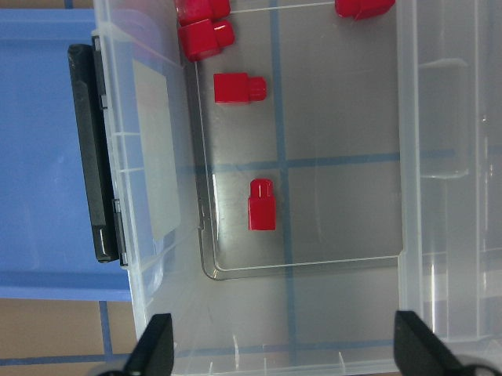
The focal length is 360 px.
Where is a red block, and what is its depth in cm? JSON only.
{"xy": [260, 203], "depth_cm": 40.9}
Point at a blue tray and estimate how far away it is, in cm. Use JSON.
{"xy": [48, 262], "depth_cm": 46.2}
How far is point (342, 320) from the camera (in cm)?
46.2
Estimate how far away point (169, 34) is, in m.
0.396
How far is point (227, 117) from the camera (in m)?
0.434
